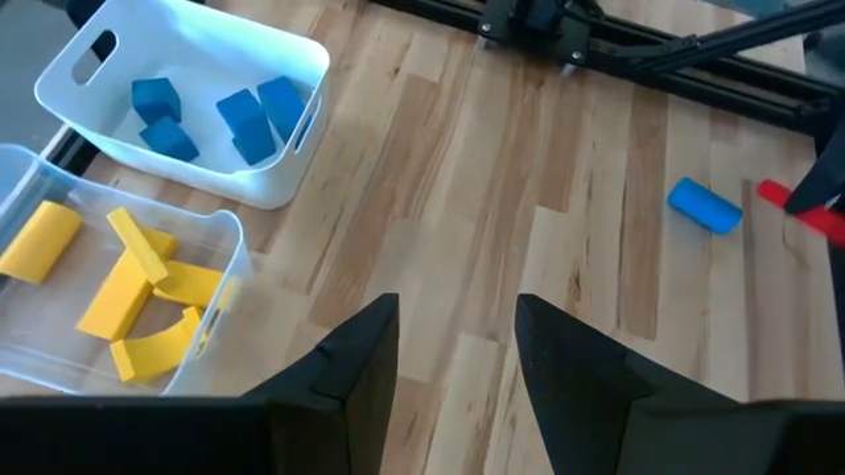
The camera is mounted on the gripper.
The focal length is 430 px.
Looking at the image, the white bin near (186, 44) is positioned relative to the yellow block near (48, 231) in this vertical direction: up.
From the jaws, the white bin near (186, 44) is off to the left as seen in the photo.
The sideways direction that takes the gripper away from the yellow block near (48, 231) is right.
